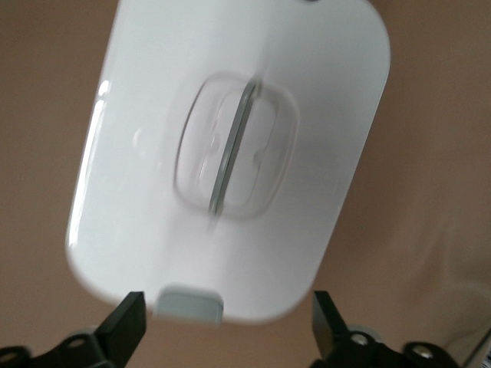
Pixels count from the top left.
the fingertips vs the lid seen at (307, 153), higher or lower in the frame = Lower.
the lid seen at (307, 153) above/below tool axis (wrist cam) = Up by 0.083 m.
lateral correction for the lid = Right.
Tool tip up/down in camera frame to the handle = Up.
